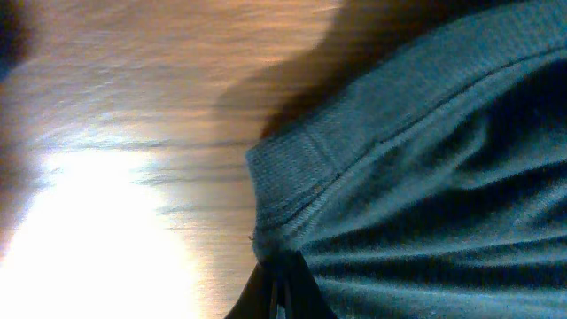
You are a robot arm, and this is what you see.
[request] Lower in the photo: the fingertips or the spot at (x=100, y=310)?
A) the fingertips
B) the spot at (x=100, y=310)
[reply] B) the spot at (x=100, y=310)
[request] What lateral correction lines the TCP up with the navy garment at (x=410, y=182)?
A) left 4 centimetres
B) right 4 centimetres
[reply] B) right 4 centimetres
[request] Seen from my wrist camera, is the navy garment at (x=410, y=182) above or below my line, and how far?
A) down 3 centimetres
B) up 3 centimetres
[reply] B) up 3 centimetres
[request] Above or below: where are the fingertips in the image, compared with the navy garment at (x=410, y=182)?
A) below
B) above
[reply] A) below
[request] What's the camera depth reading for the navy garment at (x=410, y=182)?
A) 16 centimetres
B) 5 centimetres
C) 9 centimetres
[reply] C) 9 centimetres
